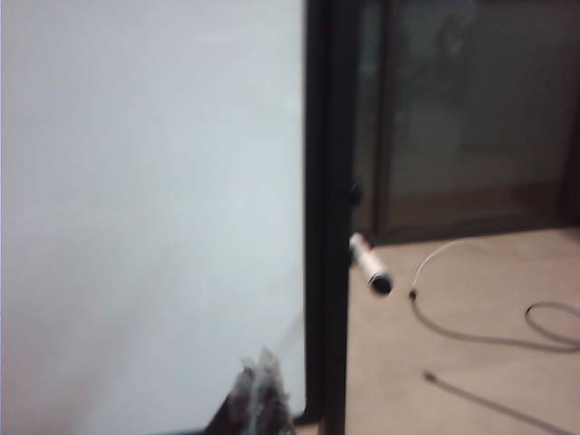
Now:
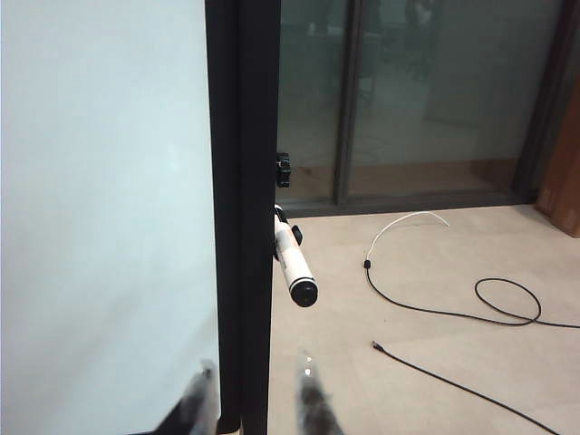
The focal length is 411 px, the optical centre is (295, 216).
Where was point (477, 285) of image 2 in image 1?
[527, 312]
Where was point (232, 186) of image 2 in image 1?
[316, 209]
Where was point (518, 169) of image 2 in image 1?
[561, 193]
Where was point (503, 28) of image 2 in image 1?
[532, 57]
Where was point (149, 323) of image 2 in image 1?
[249, 325]
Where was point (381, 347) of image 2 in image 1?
[434, 376]
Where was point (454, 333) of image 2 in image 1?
[508, 360]
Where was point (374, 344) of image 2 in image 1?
[426, 374]
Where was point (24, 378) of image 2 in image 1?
[150, 372]
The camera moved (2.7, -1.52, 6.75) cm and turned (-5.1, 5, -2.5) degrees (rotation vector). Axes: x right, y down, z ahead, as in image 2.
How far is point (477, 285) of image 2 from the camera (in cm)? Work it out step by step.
In image 1: (527, 312)
Lens distortion: small
Without the rotation = (527, 312) rotated by (5.1, -5, 2.5) degrees = (475, 279)
Parallax in y = 279 - 285 = -6 px, too small to triangulate
Estimated depth ~ 165.2 cm
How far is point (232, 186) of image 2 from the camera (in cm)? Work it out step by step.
In image 1: (316, 209)
Lens distortion: small
Without the rotation = (316, 209) rotated by (5.1, -5, 2.5) degrees = (281, 172)
Parallax in x = 281 - 232 = 49 px
Pixels from centre = 281 - 295 = -14 px
Depth = (focal length * move right - pixels from centre * move ahead) / parallax = (411 * 2.7 - (-14) * 6.75) / 49 = (1109.7 - (-94.5)) / 49 = 1204.2 / 49 = 24.6 cm
